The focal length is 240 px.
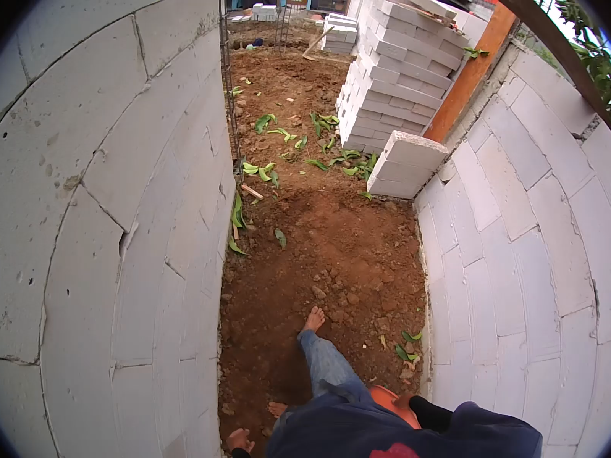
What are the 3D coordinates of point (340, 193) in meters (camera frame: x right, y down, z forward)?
(0.247, -0.253, 1.662)

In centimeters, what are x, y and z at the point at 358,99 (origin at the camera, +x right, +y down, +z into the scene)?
(37.2, -92.5, 145.9)

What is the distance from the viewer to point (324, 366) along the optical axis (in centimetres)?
68.3

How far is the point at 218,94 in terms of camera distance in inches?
34.08

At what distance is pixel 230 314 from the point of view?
1.215 meters

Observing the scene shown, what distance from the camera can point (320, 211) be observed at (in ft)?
5.351

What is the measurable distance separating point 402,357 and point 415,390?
25.7 centimetres

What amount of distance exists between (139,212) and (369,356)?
1.370m

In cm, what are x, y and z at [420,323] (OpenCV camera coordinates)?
(76.8, 62.2, 132.9)

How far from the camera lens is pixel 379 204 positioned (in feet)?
5.510

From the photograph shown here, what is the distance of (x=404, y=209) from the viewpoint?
1.710 m

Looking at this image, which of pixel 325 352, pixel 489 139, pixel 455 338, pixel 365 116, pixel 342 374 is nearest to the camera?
pixel 342 374

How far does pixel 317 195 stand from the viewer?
1.660 m

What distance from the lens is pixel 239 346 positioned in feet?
3.767

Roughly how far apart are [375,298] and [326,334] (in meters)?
0.392

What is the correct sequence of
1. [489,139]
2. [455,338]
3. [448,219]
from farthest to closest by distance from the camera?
[448,219] > [455,338] > [489,139]

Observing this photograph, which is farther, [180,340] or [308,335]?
[308,335]

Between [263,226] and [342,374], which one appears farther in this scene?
[263,226]

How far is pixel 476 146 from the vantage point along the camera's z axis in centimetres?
99.9

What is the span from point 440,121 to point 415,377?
1.709 m

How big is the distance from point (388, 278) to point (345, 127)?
1244 millimetres

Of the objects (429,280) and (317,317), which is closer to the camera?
(317,317)

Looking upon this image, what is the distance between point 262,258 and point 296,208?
42.1 cm
